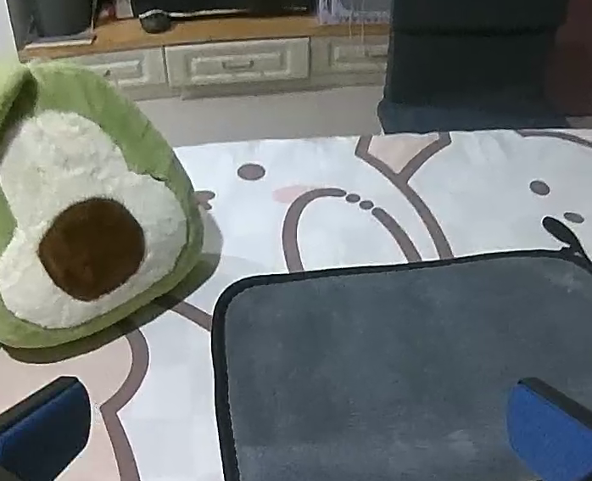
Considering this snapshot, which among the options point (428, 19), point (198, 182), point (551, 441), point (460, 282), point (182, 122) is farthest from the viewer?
point (182, 122)

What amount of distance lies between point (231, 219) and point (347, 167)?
0.120 metres

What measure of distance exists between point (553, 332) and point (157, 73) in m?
1.867

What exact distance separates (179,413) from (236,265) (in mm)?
133

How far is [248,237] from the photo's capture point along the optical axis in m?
0.491

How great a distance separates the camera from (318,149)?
57.9 centimetres

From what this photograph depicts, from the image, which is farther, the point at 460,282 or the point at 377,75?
the point at 377,75

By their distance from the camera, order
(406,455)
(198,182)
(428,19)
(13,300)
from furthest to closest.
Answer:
(428,19) > (198,182) > (13,300) > (406,455)

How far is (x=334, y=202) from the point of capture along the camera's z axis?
0.523m

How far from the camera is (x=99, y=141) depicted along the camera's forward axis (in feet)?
1.258

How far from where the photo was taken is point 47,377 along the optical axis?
389mm

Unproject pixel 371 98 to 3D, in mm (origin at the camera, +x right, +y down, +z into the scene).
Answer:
(255, -480, 2106)

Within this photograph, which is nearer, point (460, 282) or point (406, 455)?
point (406, 455)

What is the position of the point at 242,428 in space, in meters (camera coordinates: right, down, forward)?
(-0.030, 0.105, 0.343)

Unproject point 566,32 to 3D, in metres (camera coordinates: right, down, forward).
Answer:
(0.865, -0.662, 1.816)

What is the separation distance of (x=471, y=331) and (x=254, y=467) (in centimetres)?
17.7

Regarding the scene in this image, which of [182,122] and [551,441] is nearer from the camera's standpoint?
[551,441]

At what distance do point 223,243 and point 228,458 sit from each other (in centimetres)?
20.3

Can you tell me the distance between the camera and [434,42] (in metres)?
1.169

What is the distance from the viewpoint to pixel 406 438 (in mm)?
339

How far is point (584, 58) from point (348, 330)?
1869 mm

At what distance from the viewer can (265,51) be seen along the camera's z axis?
2.035 m

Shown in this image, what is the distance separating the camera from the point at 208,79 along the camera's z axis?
208.2 centimetres
